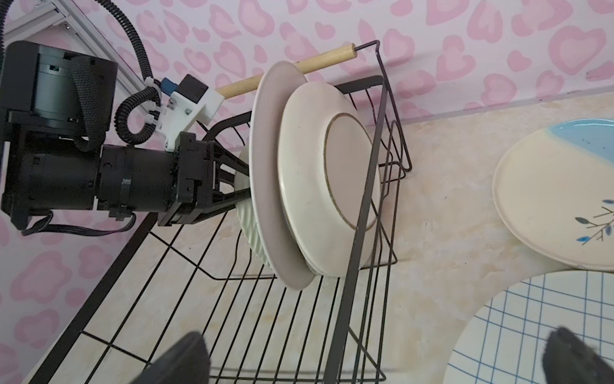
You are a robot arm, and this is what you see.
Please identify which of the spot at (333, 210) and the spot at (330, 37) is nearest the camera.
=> the spot at (333, 210)
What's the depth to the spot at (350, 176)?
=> ~37.8 cm
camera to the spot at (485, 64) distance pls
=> ~49.5 cm
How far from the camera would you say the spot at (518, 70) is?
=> ~47.6 cm
